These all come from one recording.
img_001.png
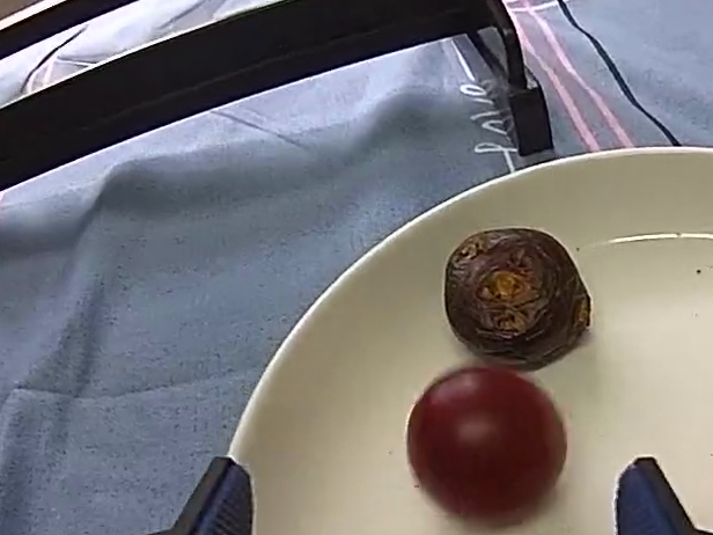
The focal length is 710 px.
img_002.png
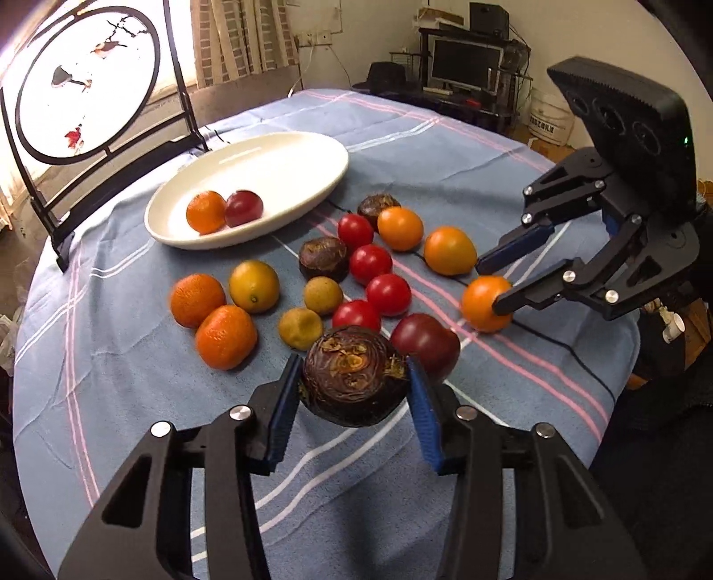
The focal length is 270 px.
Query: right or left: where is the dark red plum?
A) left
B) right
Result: A
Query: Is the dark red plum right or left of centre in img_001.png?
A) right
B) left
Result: A
